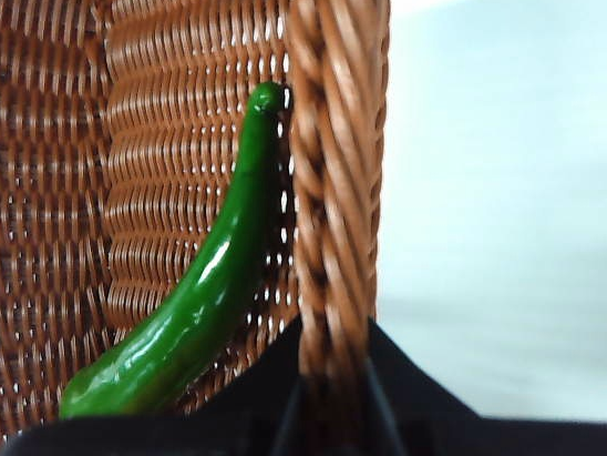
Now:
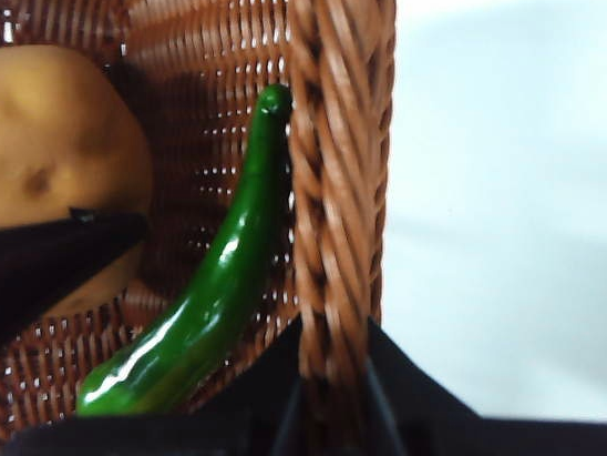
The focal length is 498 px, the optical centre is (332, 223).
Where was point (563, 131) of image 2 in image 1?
hidden
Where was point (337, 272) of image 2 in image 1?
moved
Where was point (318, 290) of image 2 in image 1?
moved
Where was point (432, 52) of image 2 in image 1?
hidden
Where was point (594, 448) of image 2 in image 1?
on the gripper
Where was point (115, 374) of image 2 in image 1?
moved
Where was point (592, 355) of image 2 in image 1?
hidden
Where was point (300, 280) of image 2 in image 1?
moved
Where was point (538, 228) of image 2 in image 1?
hidden
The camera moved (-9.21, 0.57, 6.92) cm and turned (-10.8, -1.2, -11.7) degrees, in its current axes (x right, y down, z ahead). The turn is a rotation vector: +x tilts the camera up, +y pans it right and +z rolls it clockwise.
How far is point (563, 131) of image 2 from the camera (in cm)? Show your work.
In image 1: hidden, so can't triangulate
Depth: about 26.3 cm
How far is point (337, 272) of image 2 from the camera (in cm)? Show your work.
In image 1: it moved, so can't triangulate
Depth: about 9.9 cm
